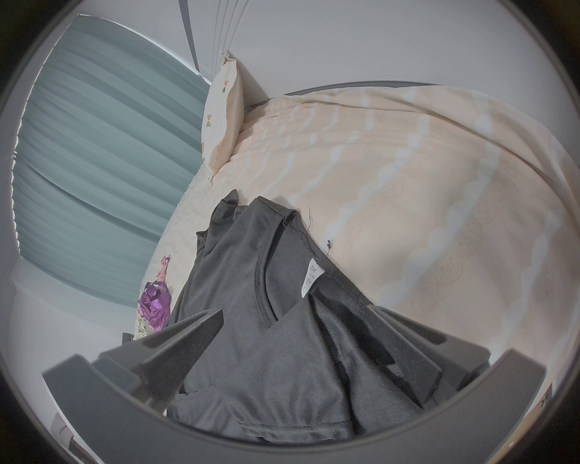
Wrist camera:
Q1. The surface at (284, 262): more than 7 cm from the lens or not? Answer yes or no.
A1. yes

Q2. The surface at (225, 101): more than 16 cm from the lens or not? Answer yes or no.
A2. yes

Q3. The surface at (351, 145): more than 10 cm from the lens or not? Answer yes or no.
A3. yes

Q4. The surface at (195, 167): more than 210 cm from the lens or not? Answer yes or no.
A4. no

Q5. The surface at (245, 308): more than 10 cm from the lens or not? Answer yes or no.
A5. yes

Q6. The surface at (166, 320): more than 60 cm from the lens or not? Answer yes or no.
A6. no

